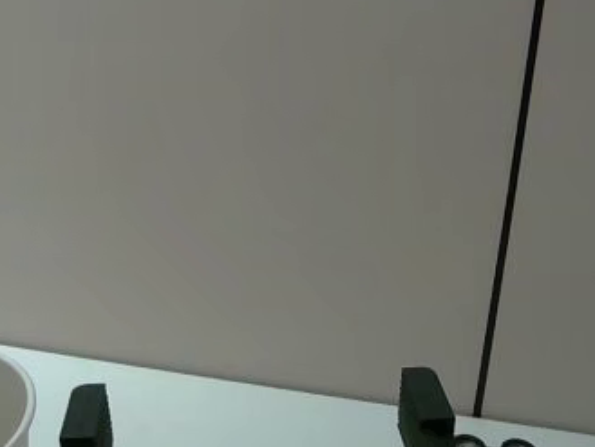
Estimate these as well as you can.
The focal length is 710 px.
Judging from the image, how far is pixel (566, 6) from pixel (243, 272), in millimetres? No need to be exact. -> 220 mm
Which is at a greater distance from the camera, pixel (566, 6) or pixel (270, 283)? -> pixel (270, 283)
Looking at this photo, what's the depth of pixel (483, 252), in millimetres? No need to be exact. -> 389 mm
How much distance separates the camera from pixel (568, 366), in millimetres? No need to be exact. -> 409 mm
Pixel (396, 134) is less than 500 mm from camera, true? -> yes
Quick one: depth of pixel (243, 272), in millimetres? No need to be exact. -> 420 mm
